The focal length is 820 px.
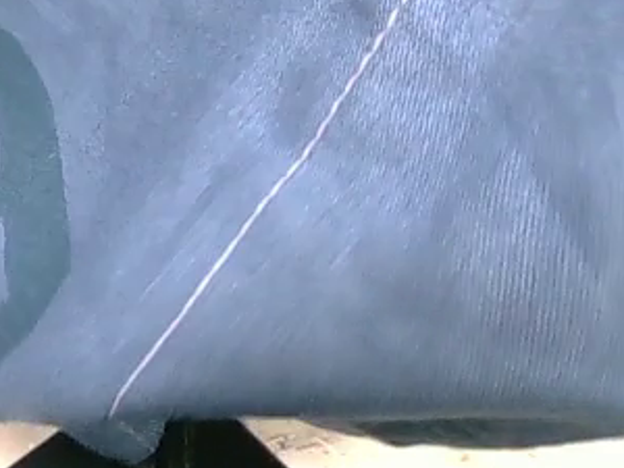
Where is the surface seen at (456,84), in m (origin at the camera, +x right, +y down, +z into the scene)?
(0.016, -0.017, 0.095)

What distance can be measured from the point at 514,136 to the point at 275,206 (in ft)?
0.092

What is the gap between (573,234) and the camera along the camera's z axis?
96 mm

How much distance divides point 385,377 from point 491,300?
0.048 feet

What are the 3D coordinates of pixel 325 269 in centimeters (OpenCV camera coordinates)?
(0.1, 0.4, 9.3)

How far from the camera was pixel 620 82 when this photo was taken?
98 millimetres

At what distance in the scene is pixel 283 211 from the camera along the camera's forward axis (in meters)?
0.093

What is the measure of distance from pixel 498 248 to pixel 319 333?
22mm

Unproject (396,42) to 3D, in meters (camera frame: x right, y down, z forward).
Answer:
(0.009, -0.021, 0.094)

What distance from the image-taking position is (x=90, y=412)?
0.094 meters

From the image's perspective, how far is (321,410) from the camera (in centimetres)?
9.7

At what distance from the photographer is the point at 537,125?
0.315 feet

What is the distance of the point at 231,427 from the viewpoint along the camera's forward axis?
0.101 metres

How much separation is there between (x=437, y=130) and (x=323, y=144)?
13 millimetres

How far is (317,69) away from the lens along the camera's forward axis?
0.094 metres

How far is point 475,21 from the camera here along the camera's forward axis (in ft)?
0.313
